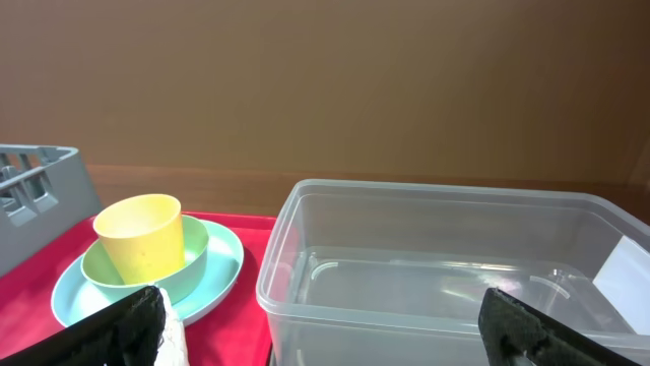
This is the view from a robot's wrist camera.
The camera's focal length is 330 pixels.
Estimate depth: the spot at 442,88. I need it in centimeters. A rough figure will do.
The camera is 56 cm from the spot at 442,88.
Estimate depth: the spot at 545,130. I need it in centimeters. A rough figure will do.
It's about 57 cm away.
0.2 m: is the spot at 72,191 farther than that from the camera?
Yes
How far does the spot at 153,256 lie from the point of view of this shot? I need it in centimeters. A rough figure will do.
Its depth is about 29 cm.
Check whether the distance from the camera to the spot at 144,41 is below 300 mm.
No
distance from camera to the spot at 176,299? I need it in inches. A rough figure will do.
Estimated at 12 in.
